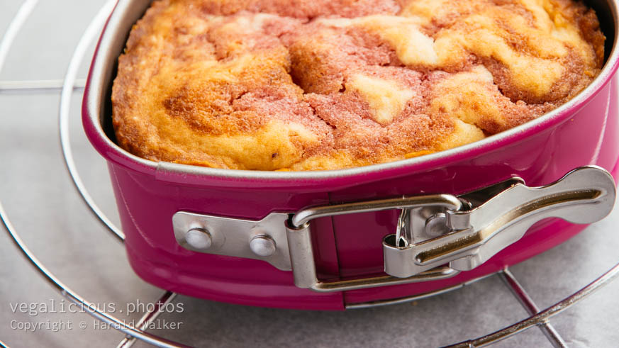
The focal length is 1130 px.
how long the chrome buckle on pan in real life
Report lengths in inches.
3 inches.
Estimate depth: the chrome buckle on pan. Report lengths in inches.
9 inches.
